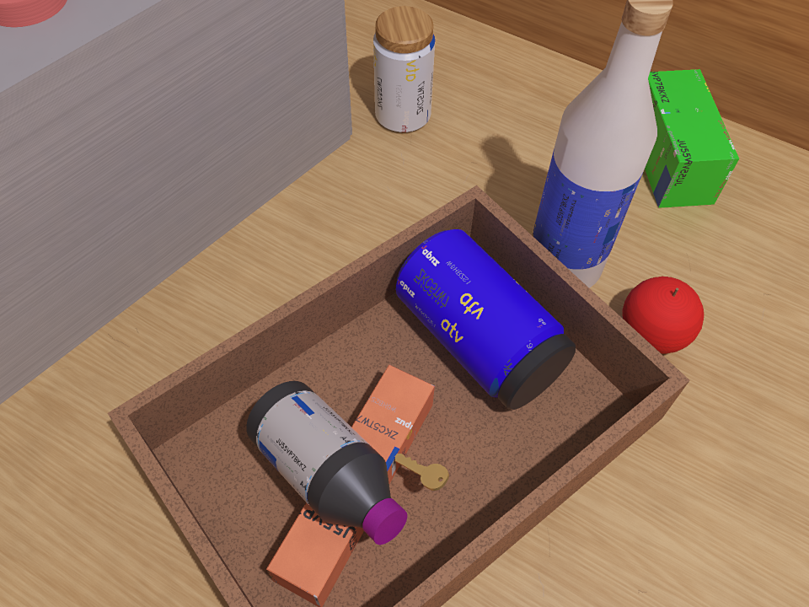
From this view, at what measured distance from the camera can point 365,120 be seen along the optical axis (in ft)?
2.85

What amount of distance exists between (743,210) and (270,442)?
552 mm

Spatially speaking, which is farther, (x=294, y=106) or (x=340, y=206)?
(x=340, y=206)

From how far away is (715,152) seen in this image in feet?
2.47

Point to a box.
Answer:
(688, 142)

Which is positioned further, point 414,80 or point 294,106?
point 414,80

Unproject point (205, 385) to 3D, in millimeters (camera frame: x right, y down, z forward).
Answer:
(-165, 68, 634)

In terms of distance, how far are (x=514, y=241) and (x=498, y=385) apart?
0.14 metres

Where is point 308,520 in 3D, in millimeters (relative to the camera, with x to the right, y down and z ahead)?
(-73, 165, 581)

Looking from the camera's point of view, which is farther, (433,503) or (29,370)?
(29,370)

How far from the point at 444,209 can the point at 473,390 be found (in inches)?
6.61

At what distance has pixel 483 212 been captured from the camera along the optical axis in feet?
2.35

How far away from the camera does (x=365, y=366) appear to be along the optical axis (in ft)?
2.29

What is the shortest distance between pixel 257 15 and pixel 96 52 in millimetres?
149

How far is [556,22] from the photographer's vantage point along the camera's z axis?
1.01 meters

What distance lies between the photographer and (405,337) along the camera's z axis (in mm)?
714

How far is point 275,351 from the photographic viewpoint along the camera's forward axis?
2.202 ft

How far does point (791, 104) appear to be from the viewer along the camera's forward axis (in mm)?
917

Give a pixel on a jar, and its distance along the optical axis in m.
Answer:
(404,68), 0.778 m
